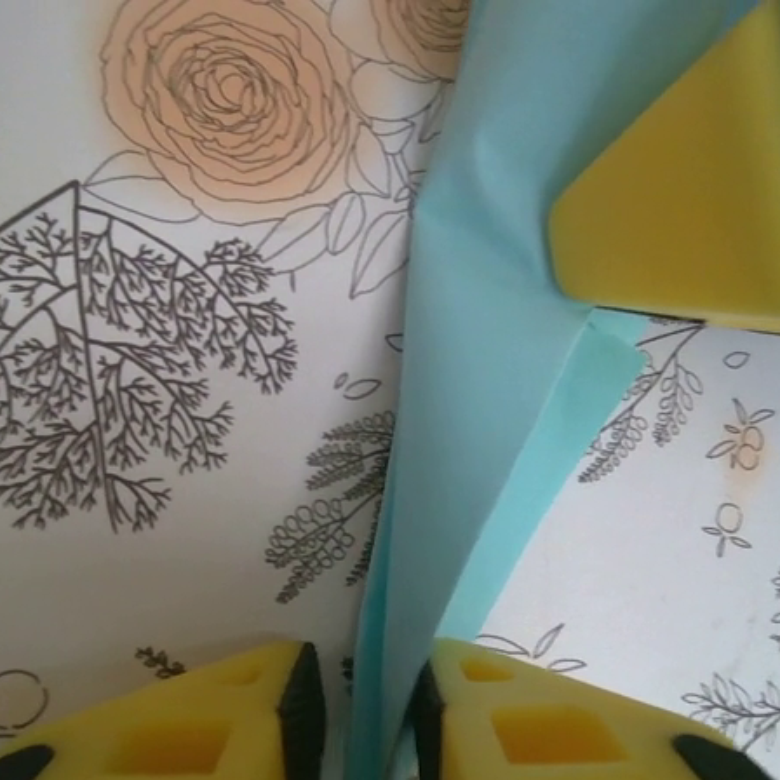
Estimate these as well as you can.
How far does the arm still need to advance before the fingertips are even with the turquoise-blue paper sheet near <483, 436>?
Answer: Roughly 22 mm ahead of the tips.
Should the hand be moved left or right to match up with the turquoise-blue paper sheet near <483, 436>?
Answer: Easy: right.
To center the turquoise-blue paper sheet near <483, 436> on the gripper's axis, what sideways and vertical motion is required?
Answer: Move 18 mm right and 25 mm up.
